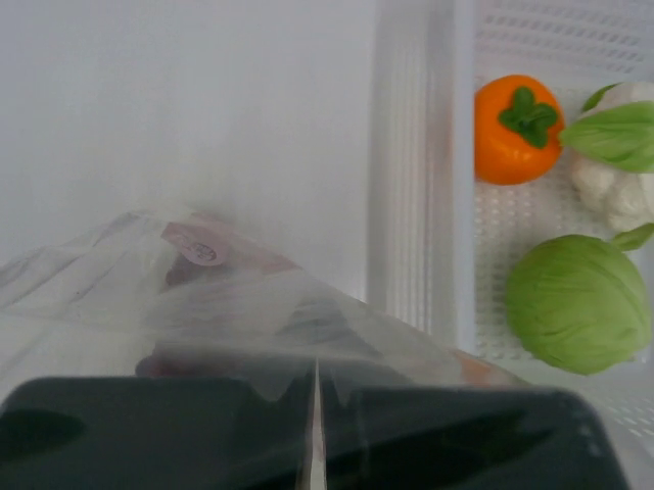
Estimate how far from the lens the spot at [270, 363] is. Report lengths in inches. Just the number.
3
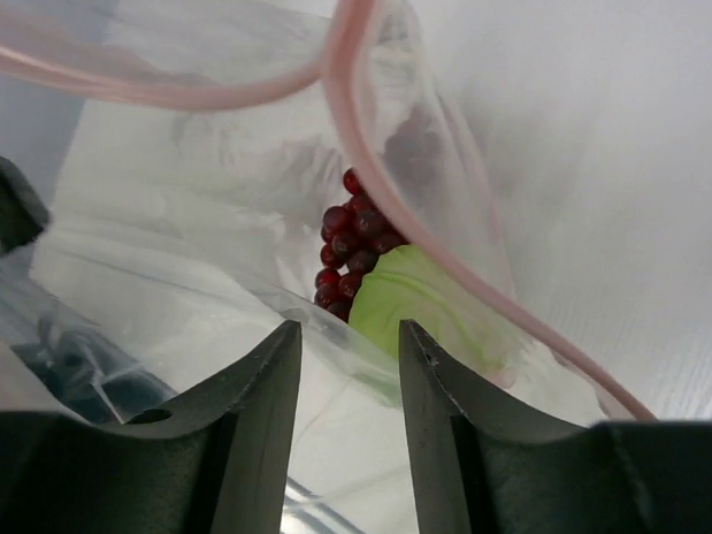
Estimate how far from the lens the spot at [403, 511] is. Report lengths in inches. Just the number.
13
